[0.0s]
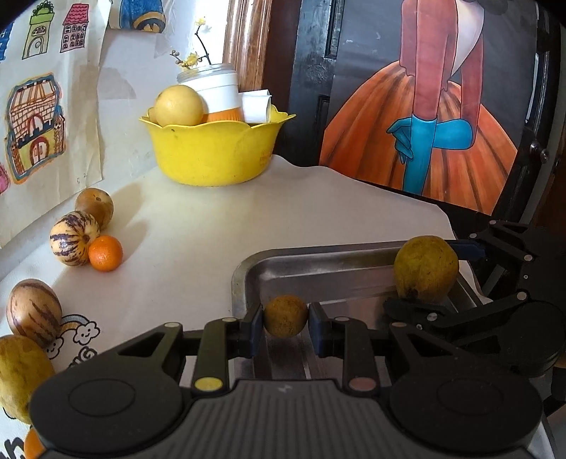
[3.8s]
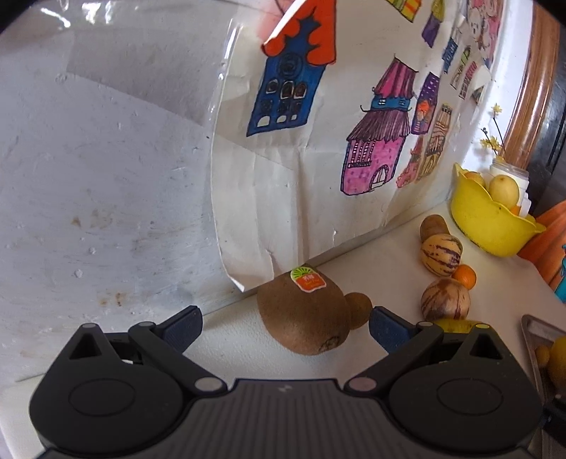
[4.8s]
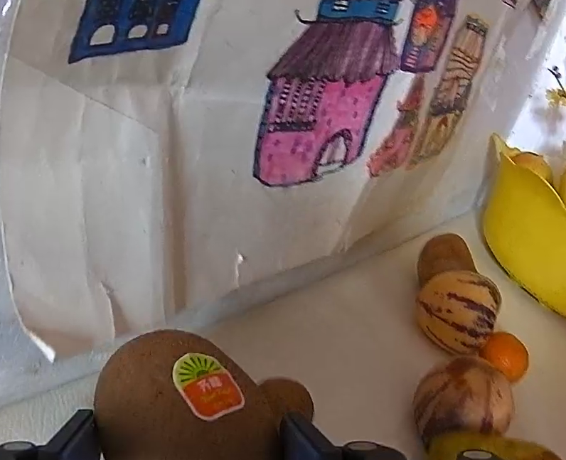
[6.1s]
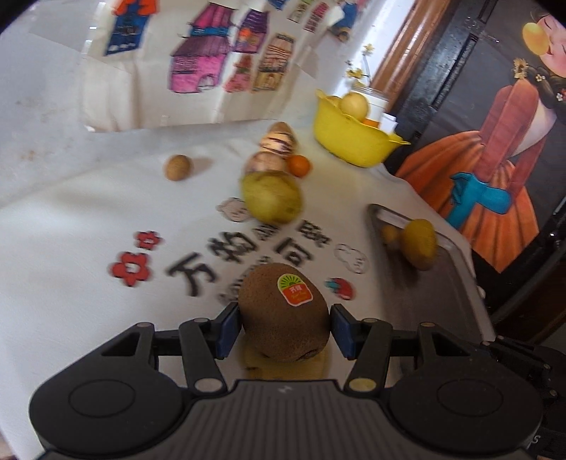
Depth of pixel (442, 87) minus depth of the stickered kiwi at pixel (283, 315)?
47.3 cm.

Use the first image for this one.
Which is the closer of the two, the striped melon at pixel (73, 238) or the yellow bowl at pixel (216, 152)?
The striped melon.

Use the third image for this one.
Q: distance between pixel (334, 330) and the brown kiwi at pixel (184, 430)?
16.1 cm.

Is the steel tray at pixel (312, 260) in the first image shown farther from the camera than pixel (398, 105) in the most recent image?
No.

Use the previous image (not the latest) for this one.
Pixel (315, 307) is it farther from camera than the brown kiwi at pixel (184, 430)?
Yes.

